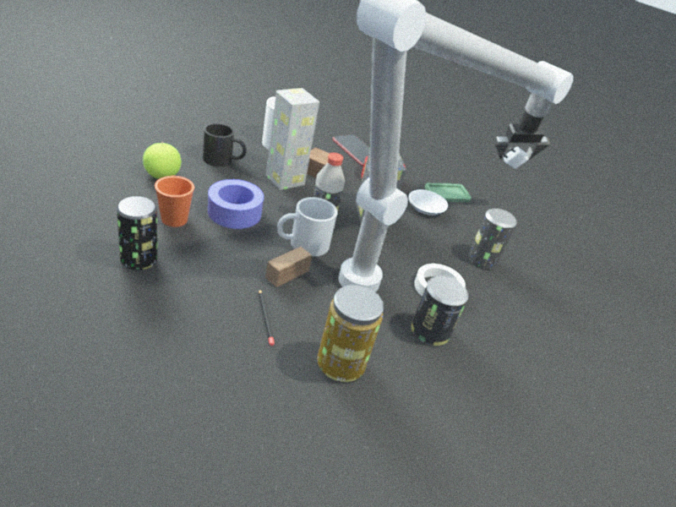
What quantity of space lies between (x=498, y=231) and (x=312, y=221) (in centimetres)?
39.0

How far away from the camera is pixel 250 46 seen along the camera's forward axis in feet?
6.656

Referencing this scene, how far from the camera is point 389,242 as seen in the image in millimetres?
1237

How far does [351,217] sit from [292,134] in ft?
0.746

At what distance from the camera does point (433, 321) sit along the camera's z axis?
975 millimetres

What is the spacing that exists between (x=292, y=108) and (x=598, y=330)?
2.568 feet

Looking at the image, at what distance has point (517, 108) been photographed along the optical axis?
6.730 ft

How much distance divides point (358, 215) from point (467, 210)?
11.86 inches

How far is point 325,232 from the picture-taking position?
3.679ft

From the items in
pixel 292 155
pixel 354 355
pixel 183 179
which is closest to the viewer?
pixel 354 355

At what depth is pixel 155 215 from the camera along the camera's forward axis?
3.192 ft

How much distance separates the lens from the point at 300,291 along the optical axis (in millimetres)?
1060

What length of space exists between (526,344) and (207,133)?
0.839 m

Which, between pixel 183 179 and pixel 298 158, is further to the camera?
pixel 298 158

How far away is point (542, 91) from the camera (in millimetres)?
1121

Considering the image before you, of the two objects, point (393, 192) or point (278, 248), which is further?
point (278, 248)

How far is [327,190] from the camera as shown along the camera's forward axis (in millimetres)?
1158

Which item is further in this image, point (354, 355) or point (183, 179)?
point (183, 179)

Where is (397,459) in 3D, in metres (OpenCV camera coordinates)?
(0.087, 0.300, 0.817)

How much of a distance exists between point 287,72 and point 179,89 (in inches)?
16.38

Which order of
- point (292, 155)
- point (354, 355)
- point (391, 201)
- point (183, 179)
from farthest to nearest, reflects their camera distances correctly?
point (292, 155) > point (183, 179) > point (391, 201) > point (354, 355)

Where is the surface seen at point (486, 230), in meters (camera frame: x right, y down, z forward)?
(0.312, -0.049, 1.177)

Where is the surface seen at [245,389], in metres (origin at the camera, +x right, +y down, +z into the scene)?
(-0.143, 0.209, 0.862)
